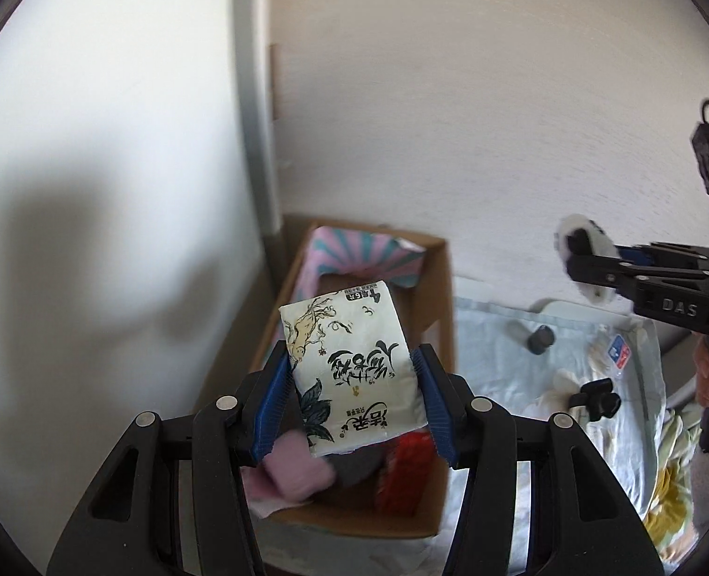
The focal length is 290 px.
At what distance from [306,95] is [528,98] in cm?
21.7

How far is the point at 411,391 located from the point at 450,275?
0.791 feet

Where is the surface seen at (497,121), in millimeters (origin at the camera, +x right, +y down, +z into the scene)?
(138, -160, 220)

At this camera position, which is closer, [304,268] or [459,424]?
[459,424]

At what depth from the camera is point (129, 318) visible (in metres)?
0.148

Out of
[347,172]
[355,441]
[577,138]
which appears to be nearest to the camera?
[355,441]

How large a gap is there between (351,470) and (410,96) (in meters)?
0.362

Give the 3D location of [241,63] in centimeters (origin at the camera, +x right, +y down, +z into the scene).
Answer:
(-9.5, -18.9, 17.6)

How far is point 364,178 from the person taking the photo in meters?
0.312

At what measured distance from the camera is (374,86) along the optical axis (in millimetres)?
224

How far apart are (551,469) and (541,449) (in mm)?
11

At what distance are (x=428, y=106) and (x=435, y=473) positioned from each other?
0.332 meters

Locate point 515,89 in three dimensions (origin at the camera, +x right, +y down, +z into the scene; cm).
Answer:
(14.9, -18.3, 18.9)

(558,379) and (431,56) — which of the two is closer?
(431,56)

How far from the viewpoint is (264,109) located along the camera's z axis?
8.59 inches

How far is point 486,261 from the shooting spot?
347mm

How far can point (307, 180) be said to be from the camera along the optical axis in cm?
32.2

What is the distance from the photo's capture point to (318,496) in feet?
0.787

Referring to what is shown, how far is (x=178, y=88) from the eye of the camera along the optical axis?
133 millimetres

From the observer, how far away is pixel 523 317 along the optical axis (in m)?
0.390

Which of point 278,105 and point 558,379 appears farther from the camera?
point 558,379

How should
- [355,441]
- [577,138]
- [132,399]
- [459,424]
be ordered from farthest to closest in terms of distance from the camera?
[577,138]
[132,399]
[355,441]
[459,424]

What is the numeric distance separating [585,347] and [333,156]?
1.597ft
